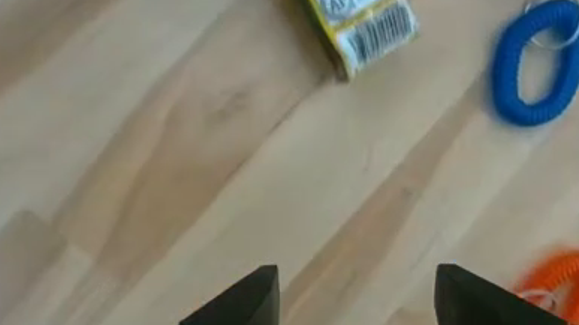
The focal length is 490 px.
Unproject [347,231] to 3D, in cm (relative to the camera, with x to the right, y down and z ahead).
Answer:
(2.3, 2.8, 19.1)

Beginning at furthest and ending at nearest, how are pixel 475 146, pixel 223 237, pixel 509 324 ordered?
pixel 475 146 > pixel 223 237 > pixel 509 324

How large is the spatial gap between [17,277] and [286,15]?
12.5 centimetres

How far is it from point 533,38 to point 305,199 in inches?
4.74

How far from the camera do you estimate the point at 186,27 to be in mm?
165

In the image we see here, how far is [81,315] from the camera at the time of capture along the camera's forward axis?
0.540 feet

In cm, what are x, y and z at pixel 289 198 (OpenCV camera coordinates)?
(0.0, 1.4, 18.2)

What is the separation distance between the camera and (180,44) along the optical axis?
16.5cm

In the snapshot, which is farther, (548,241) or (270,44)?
(548,241)

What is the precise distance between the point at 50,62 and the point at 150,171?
0.145ft

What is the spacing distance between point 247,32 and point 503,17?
0.109 m

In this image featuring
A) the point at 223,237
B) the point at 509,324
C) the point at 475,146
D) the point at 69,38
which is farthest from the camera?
the point at 475,146

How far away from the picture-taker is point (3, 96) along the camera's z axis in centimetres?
15.1

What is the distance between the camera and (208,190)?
0.173 m

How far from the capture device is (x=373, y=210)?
7.63 inches

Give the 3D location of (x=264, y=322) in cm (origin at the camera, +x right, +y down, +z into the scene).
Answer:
(-0.4, 2.8, 8.3)

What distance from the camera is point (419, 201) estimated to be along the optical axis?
0.200 m

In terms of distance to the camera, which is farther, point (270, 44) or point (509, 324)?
point (270, 44)

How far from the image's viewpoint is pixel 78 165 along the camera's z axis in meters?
0.160

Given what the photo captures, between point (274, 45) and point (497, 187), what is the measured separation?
11.7 cm

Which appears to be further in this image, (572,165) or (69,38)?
(572,165)

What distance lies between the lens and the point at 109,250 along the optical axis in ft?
0.542

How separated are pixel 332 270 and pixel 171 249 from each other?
64 millimetres
